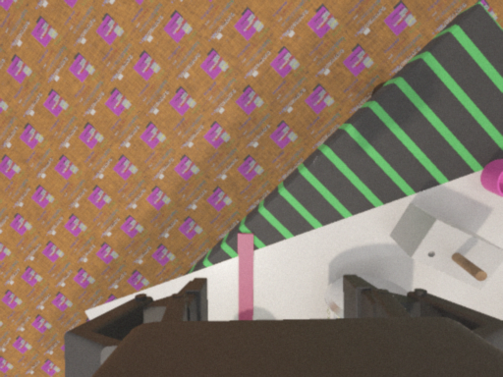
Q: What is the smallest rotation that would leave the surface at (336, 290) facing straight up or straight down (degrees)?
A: ~89 deg
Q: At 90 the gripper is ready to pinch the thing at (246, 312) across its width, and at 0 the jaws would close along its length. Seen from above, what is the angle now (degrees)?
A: ~88 deg
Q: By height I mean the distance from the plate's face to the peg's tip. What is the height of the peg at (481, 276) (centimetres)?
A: ~2.8 cm
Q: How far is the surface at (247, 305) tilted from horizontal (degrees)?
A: ~0 deg
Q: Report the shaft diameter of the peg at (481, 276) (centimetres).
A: ~0.7 cm
